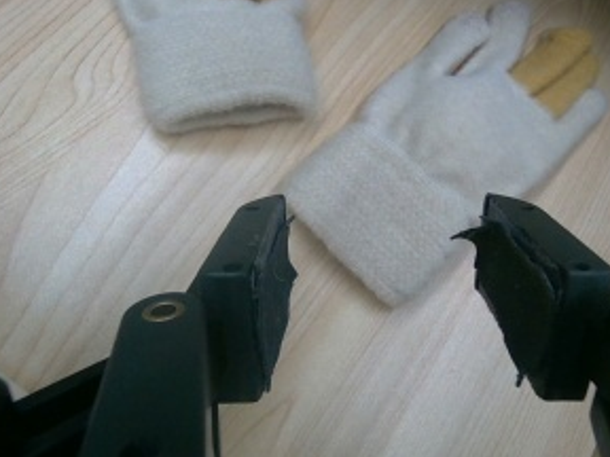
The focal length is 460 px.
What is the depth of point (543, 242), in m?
0.09
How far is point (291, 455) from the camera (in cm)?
17.5
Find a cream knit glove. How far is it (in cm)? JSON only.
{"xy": [223, 66], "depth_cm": 19.9}
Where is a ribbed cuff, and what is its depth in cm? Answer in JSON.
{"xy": [382, 214], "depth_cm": 19.5}
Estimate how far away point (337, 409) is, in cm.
18.5
